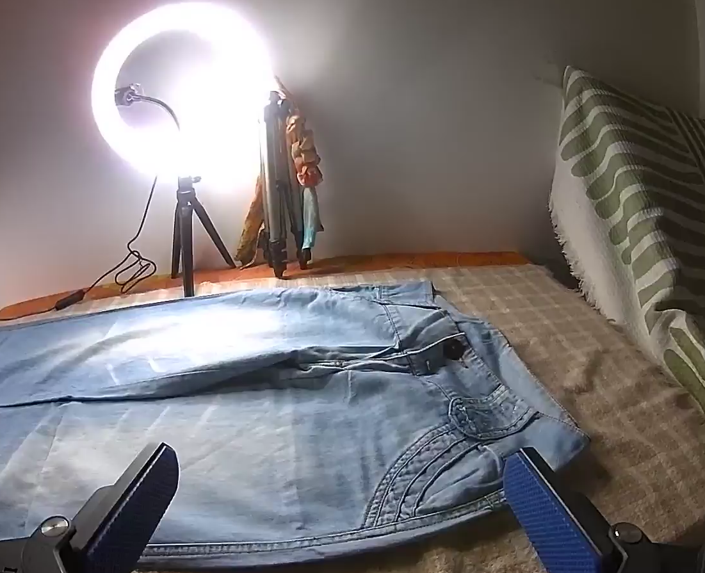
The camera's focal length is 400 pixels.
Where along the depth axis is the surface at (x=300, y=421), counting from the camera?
~0.36 m.
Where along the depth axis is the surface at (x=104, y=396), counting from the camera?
~0.37 m.
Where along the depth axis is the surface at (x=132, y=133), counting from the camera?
~0.59 m.
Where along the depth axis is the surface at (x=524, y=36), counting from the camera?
~0.66 m.
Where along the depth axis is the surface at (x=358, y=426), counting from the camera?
~0.34 m.
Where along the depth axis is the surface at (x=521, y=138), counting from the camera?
~0.76 m.
